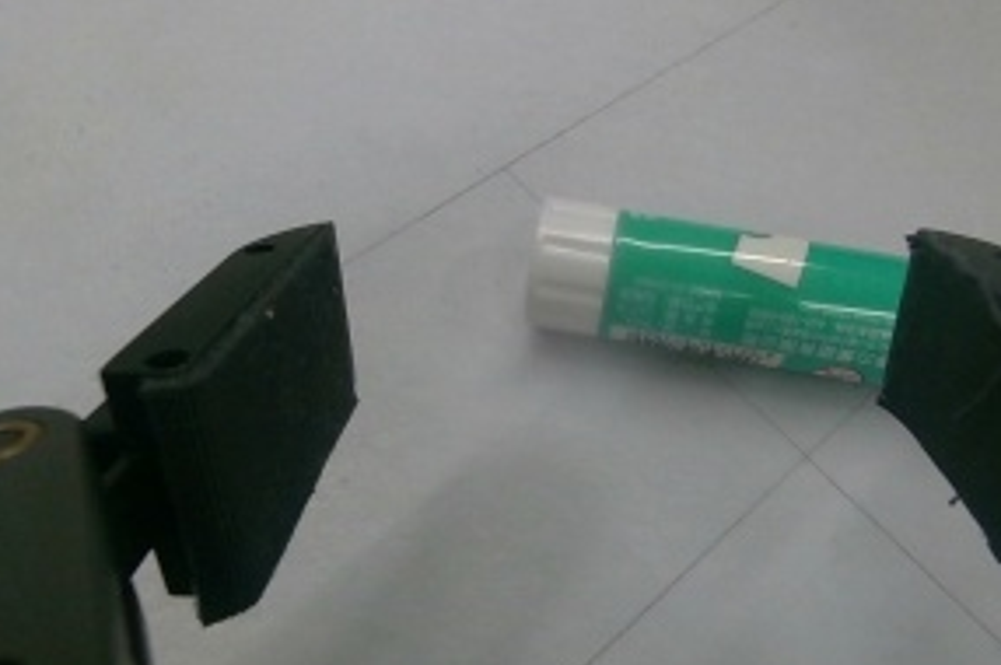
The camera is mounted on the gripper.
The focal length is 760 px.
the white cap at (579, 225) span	24mm
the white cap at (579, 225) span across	14mm
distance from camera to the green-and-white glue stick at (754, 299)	140mm
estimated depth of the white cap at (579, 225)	143mm
